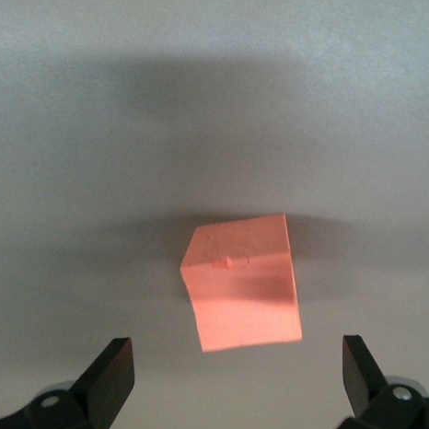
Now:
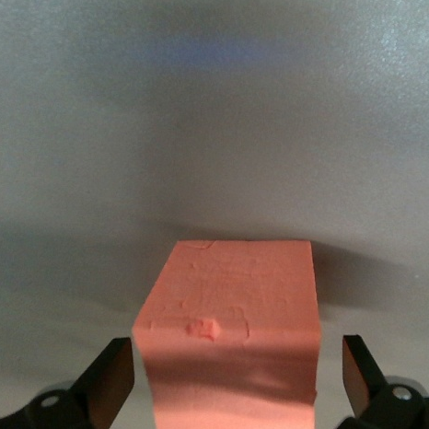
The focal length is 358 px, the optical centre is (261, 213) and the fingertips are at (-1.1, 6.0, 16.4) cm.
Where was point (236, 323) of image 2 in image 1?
[241, 257]
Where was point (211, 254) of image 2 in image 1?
[220, 229]
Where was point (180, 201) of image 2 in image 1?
[196, 197]
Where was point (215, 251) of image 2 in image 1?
[223, 227]
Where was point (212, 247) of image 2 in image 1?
[220, 225]
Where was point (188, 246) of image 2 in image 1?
[205, 227]
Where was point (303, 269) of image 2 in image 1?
[279, 227]
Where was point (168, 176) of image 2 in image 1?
[186, 180]
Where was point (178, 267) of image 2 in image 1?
[200, 238]
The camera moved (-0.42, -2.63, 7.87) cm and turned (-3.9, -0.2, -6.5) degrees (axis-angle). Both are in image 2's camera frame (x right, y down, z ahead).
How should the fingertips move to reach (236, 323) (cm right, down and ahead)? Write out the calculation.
In image 1: (241, 257)
Lens distortion: small
Without the rotation = (241, 257) rotated by (3.9, 0.2, 6.5) degrees = (239, 230)
Disparity in y = 230 - 323 = -93 px
Pixels from centre = 230 - 213 = 17 px
Depth = (focal length · move down - pixels from centre · move ahead) / disparity = (358 · (-2.63) - 17 · 7.87) / (-93) = (-941.54 - 133.79) / (-93) = -1075.33 / (-93) = 11.6 cm
Right of the camera = (x - centre x) · depth / focal length = (236 - 261) · 11.6 / 358 = -0.8 cm
Down from the camera = (y - centre y) · depth / focal length = (323 - 213) · 11.6 / 358 = 3.6 cm
From the fingertips = (right, down, depth) - fingertips = (-0.8, 3.6, 11.6) - (-1.1, 6.0, 16.4) = (0.3, -2.4, -4.8) cm
Between the fingers? no
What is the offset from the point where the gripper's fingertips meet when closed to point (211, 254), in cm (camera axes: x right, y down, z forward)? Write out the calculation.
In image 1: (220, 229)
Lens distortion: small
Without the rotation = (220, 229) rotated by (3.9, 0.2, 6.5) degrees = (221, 200)
Disparity in y = 200 - 254 = -54 px
Pixels from centre = 200 - 213 = -13 px
Depth = (focal length · move down - pixels from centre · move ahead) / disparity = (358 · (-2.63) - (-13) · 7.87) / (-54) = (-941.54 - (-102.31)) / (-54) = -839.23 / (-54) = 15.5 cm
Right of the camera = (x - centre x) · depth / focal length = (211 - 261) · 15.5 / 358 = -2.2 cm
Down from the camera = (y - centre y) · depth / focal length = (254 - 213) · 15.5 / 358 = 1.8 cm
From the fingertips = (right, down, depth) - fingertips = (-2.2, 1.8, 15.5) - (-1.1, 6.0, 16.4) = (-1.1, -4.2, -0.9) cm
Between the fingers? no
